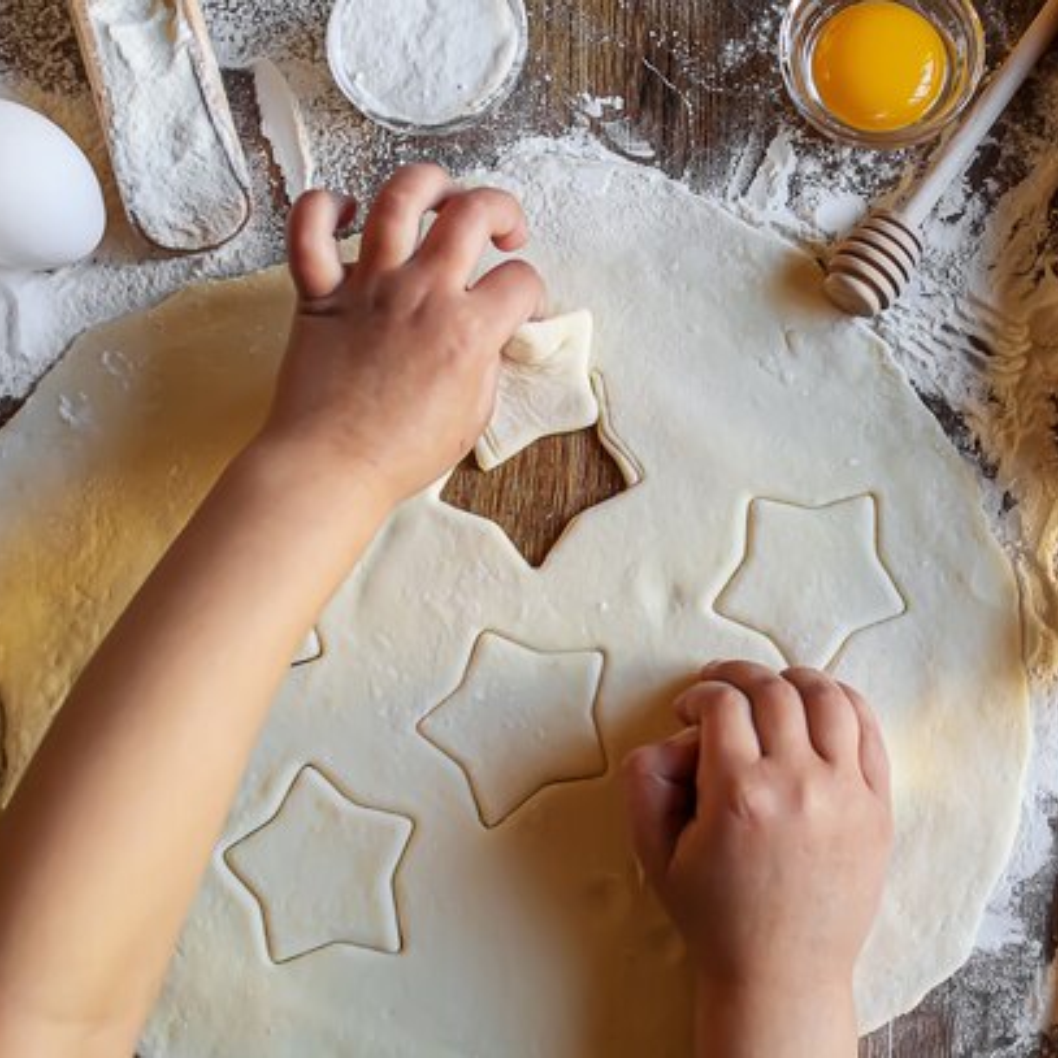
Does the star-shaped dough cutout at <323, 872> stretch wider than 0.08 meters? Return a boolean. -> False
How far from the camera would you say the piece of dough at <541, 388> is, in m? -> It's 0.621 meters away.
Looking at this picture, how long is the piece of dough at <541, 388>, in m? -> 0.047 meters or so.
